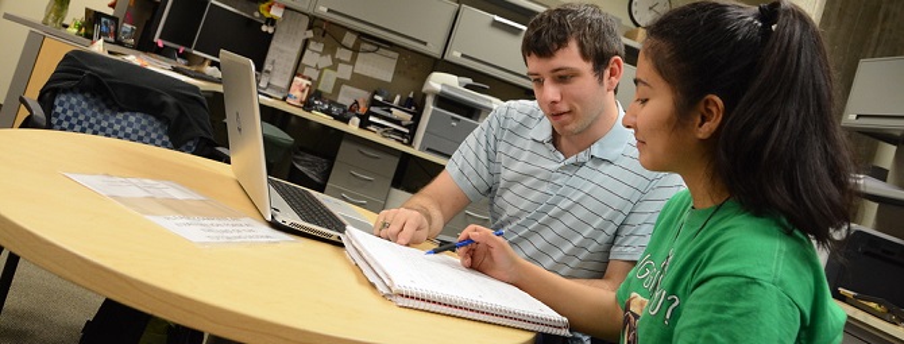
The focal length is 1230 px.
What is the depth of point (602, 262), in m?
2.01
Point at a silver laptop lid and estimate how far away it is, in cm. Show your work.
Location: (244, 128)
Edge pixels: (232, 53), (265, 219)
Span in the image = √((265 - 232)² + (219 - 53)²) = 169 px
True span ≈ 23.7 cm
Distance = focal length × true span / span in the image = 1230 × 23.7 / 169 = 172.5 cm
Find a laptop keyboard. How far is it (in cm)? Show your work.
Location: (308, 207)
Edge pixels: (270, 180), (344, 231)
Span in the image = √((344 - 270)² + (231 - 180)²) = 90 px
True span ≈ 13.4 cm
Distance = focal length × true span / span in the image = 1230 × 13.4 / 90 = 183.1 cm
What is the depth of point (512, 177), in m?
2.13
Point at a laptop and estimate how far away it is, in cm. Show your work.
Location: (254, 167)
Edge pixels: (220, 51), (333, 243)
Span in the image = √((333 - 220)² + (243 - 51)²) = 223 px
True span ≈ 31.5 cm
Distance = focal length × true span / span in the image = 1230 × 31.5 / 223 = 173.7 cm
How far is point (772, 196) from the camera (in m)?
1.29
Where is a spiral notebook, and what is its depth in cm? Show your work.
Location: (445, 285)
Edge pixels: (346, 250), (570, 333)
Span in the image = √((570 - 346)² + (333 - 250)²) = 239 px
True span ≈ 28.5 cm
Distance = focal length × true span / span in the image = 1230 × 28.5 / 239 = 146.7 cm
